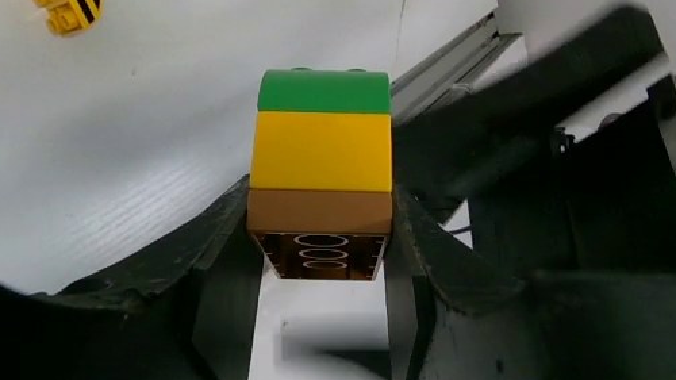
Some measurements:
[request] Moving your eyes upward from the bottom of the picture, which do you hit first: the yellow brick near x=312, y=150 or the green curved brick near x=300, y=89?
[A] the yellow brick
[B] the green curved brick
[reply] A
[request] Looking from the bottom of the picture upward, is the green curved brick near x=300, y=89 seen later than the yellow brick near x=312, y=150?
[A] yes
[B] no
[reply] A
